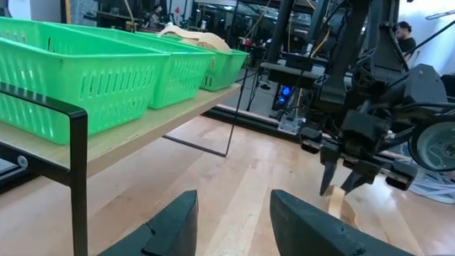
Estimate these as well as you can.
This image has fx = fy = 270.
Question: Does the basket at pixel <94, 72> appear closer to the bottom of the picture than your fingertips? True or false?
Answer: False.

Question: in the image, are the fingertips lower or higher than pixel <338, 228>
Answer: Higher.

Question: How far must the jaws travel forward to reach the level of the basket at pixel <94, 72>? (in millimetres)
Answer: Approx. 66 millimetres.

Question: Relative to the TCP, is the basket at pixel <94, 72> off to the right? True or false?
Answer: False

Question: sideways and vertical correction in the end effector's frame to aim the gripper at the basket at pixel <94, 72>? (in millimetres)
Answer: Left: 77 millimetres; up: 45 millimetres.

